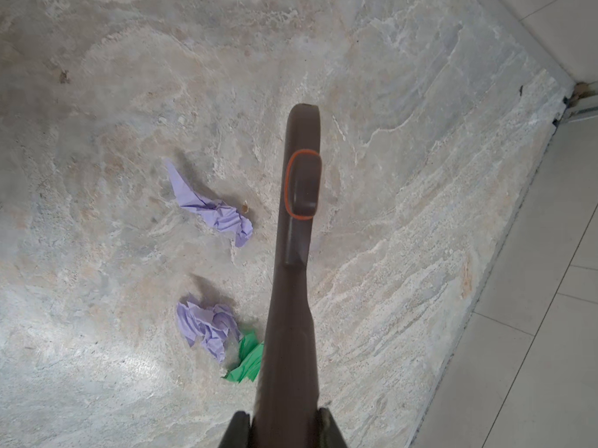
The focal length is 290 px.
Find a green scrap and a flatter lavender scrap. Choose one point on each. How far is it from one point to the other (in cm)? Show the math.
Green scrap: pixel (250, 347), depth ≈ 30.6 cm
Flatter lavender scrap: pixel (220, 215), depth ≈ 27.4 cm
Gap across the image ≈ 12.6 cm
Depth gap = 30.6 - 27.4 = 3.2 cm
Distance = √(gap across the image² + depth gap²) = √(12.6² + 3.2²) = 13.0 cm
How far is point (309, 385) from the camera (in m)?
0.091
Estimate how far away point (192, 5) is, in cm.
25.3
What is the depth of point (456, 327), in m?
0.407
